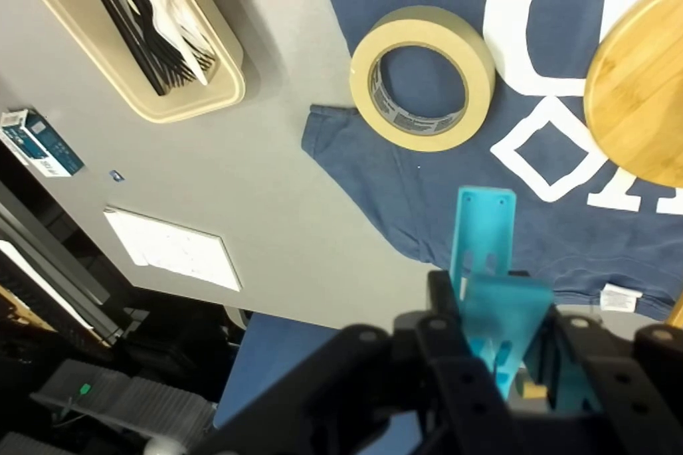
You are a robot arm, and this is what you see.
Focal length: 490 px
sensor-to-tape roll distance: 35 cm
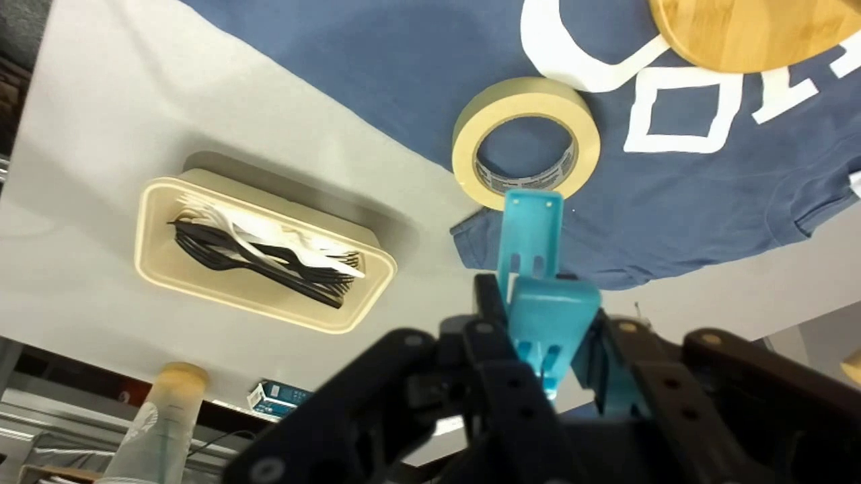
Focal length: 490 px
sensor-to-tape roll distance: 38 cm
